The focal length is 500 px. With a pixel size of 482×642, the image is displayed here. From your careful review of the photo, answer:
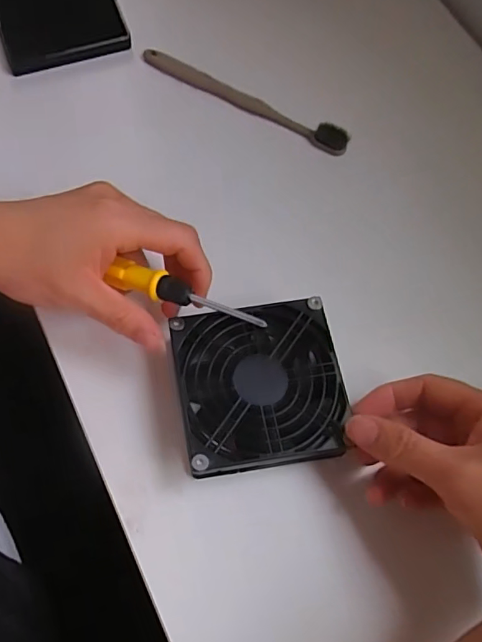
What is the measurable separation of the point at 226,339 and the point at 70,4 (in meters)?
0.337

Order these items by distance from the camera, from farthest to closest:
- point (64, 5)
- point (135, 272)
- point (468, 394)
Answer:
point (64, 5) > point (135, 272) > point (468, 394)

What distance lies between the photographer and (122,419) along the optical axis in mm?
295

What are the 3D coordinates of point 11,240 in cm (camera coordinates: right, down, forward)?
(-11.9, -4.1, 25.6)

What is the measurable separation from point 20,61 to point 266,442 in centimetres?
35.8

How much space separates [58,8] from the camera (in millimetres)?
441

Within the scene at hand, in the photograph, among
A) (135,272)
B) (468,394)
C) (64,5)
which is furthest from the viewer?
(64,5)

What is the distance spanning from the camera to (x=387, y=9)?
0.550 m

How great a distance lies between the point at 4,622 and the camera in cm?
32.7

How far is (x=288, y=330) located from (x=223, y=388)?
5.2 cm

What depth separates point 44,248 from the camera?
259mm

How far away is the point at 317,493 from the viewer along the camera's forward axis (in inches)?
11.25

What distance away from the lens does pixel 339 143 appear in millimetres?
393

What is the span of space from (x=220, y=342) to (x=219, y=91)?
0.224 m

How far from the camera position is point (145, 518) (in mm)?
270

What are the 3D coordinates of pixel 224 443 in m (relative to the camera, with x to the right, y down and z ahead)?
(-0.009, 0.068, 0.266)

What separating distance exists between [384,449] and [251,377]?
0.080 metres

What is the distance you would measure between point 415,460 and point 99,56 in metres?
0.386

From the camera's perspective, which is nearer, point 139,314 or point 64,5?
point 139,314

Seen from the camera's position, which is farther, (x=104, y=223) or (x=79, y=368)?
(x=79, y=368)

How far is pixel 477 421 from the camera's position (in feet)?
0.817

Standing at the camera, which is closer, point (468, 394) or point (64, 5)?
point (468, 394)

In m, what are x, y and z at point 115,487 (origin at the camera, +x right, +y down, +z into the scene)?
(-0.074, 0.098, 0.276)
